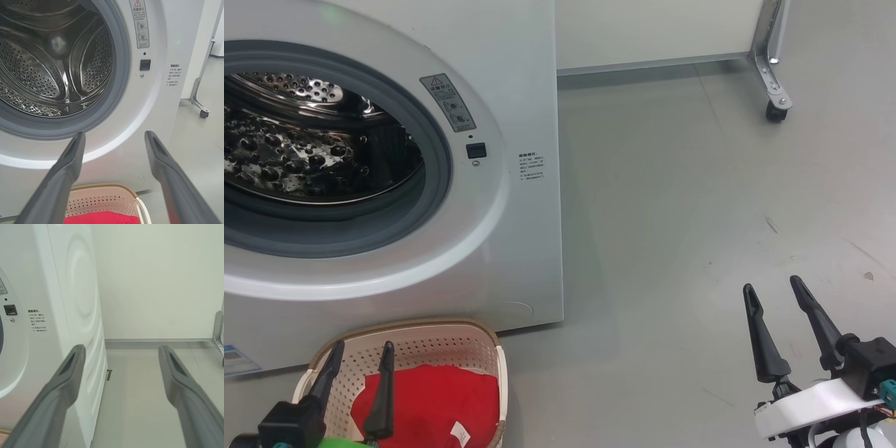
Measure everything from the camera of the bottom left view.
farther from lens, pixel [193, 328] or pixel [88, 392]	pixel [193, 328]
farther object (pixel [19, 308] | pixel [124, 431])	pixel [124, 431]
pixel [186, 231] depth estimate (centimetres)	82
